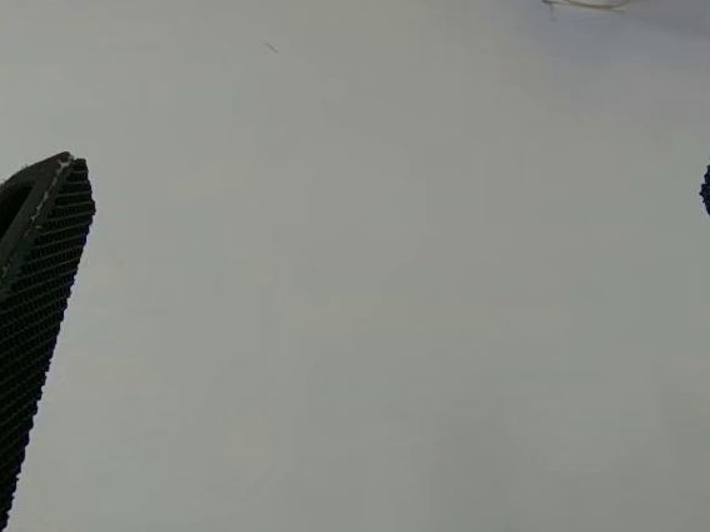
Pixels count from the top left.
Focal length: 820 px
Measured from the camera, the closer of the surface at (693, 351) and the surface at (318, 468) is the surface at (318, 468).
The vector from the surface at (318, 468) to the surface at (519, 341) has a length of 8.8 cm.
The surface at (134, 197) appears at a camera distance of 31.8 cm.
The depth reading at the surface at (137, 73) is 38.1 cm.
